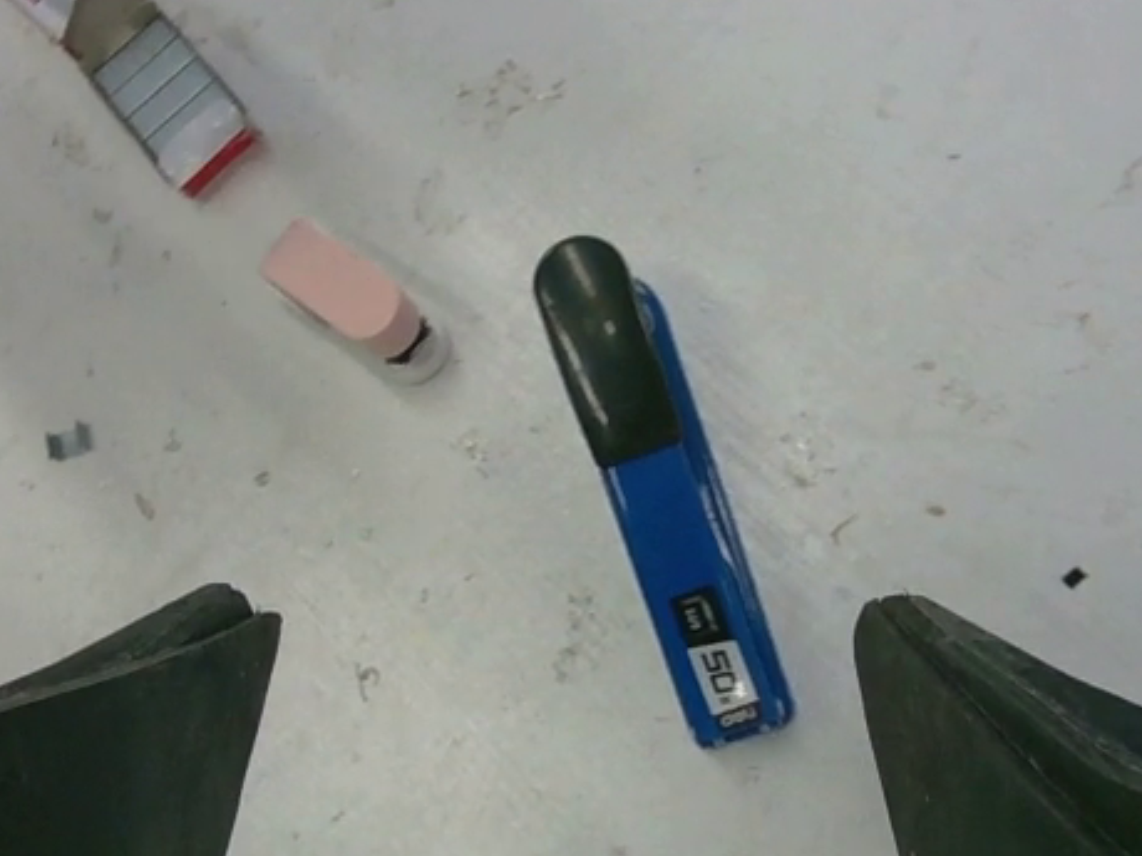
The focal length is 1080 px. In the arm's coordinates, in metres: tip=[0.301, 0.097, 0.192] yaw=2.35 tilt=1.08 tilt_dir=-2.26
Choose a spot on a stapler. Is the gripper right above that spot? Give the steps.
Stapler: at (664, 482)
Spot straight below the gripper: (673, 653)
Gap right in the picture: about -0.001 m
Gap up in the picture: about 0.046 m
Picture right, in the arm's axes = (cos(yaw), sin(yaw)) = (cos(2.35), sin(2.35)) = (-0.703, 0.711)
Picture up, in the arm's axes = (-sin(yaw), cos(yaw)) = (-0.711, -0.703)
Move = gap right * picture right + gap up * picture up = -0.001 * (-0.703, 0.711) + 0.046 * (-0.711, -0.703) = (-0.032, -0.033) m
Goal = tip + move = (0.301, 0.097) + (-0.032, -0.033) = (0.269, 0.064) m
Distance to move = sqrt((-0.032)^2 + (-0.033)^2) = 0.046 m
Lined up (within 0.02 m)? 0.046 >= 0.02, so no
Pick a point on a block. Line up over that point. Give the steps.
Block: at (341, 294)
Spot straight below the gripper: (673, 653)
Gap right in the picture: about -0.105 m
Gap up in the picture: about 0.114 m
Picture right, in the arm's axes = (cos(yaw), sin(yaw)) = (cos(2.35), sin(2.35)) = (-0.703, 0.711)
Picture up, in the arm's axes = (-sin(yaw), cos(yaw)) = (-0.711, -0.703)
Move = gap right * picture right + gap up * picture up = -0.105 * (-0.703, 0.711) + 0.114 * (-0.711, -0.703) = (-0.007, -0.155) m
Goal = tip + move = (0.301, 0.097) + (-0.007, -0.155) = (0.294, -0.058) m
Distance to move = sqrt((-0.007)^2 + (-0.155)^2) = 0.155 m
Lined up already (within 0.02 m)? 0.155 >= 0.02, so no
